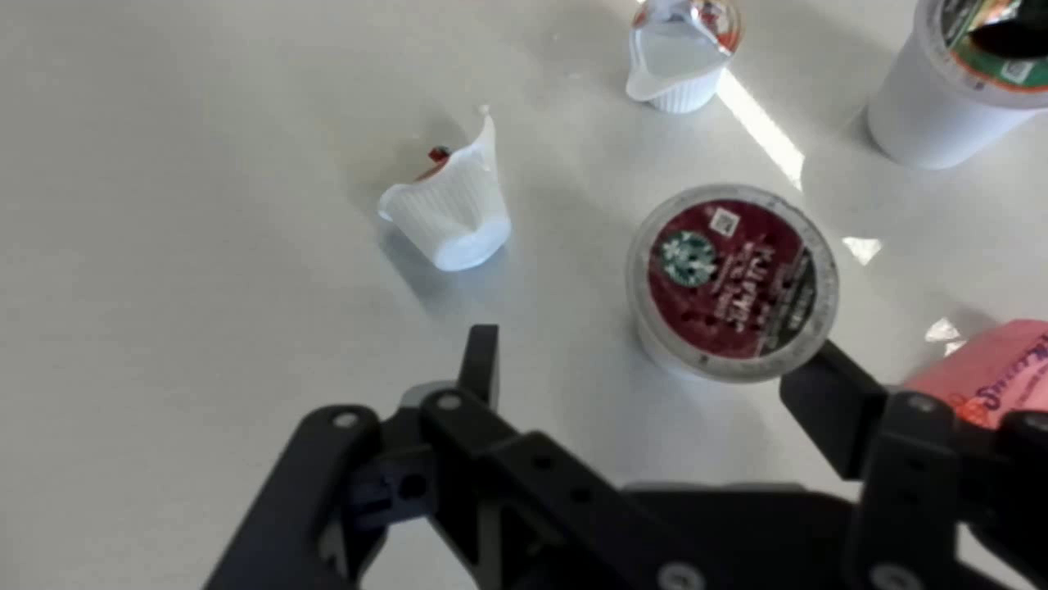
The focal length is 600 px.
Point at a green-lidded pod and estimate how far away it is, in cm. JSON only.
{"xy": [955, 90], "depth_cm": 15.9}
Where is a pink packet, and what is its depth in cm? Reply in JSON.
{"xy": [1012, 368], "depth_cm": 16.8}
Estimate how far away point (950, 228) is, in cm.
19.2
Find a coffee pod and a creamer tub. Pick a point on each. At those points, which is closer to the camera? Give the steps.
Coffee pod: at (733, 283), depth ≈ 14.8 cm
Creamer tub: at (679, 61), depth ≈ 18.1 cm
Depths: 14.8 < 18.1
Closer to the camera: coffee pod
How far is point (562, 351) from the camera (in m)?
0.191
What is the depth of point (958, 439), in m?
0.112
